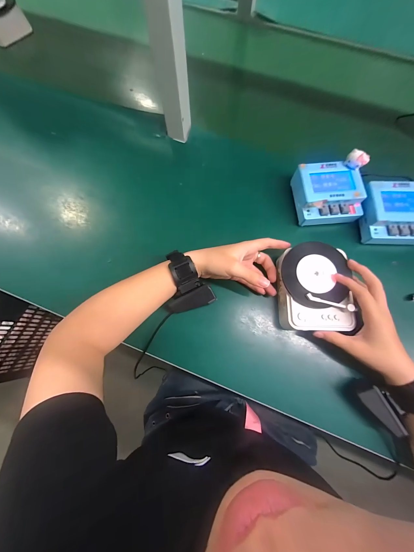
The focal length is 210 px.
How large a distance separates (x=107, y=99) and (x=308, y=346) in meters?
1.082

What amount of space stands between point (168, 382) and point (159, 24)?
0.627m

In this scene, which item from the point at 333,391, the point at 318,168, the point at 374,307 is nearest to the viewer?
the point at 374,307

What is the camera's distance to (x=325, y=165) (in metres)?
0.363

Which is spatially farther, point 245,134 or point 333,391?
point 245,134

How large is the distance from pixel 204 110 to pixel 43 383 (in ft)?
2.945

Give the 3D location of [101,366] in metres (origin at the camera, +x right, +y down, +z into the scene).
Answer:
(-0.144, 0.124, 0.284)

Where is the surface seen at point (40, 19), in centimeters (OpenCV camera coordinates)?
(-47.2, -72.5, 60.2)

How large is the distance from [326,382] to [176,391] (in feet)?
0.983

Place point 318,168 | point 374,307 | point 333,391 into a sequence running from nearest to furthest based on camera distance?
point 374,307, point 333,391, point 318,168

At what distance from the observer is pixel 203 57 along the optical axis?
65.1 cm

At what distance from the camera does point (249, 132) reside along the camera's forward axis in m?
0.720

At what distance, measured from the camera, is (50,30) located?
62.6cm

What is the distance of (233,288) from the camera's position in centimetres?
35.9

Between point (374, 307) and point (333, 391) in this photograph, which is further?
point (333, 391)

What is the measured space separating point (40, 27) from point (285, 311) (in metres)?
1.019

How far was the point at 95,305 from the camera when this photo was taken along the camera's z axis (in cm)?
30.1

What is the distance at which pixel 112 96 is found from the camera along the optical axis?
82.2cm

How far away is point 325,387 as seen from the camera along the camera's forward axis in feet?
1.101

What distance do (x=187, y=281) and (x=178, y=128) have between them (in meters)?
0.315

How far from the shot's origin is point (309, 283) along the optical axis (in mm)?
309

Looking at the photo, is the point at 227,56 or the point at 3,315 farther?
the point at 3,315

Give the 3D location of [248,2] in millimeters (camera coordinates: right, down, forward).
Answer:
(103, -692, 539)
